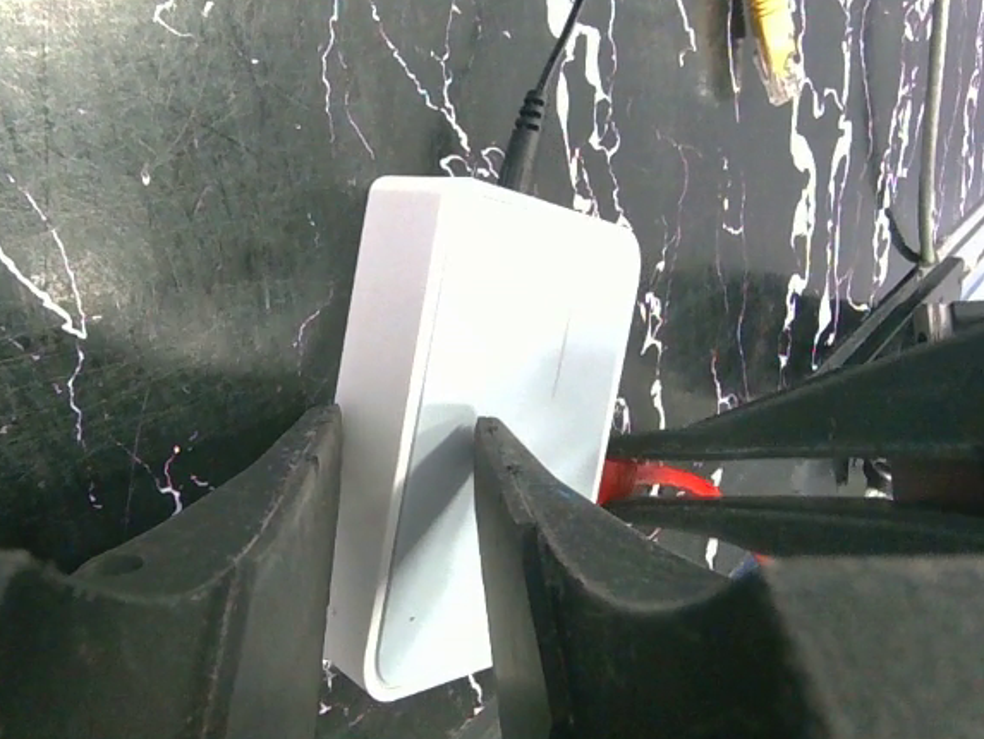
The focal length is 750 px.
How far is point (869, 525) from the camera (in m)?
0.144
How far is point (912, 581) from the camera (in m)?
0.033
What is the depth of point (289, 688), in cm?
8.3
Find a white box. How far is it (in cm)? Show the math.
Position in the image: (493, 291)
Edge pixels: (430, 685), (510, 192)
Apparent span = sqrt((510 - 430)^2 + (685 - 192)^2) = 499 px
Actual span ≈ 10.1 cm
Distance = focal length * actual span / apparent span = 750 * 10.1 / 499 = 15.2 cm
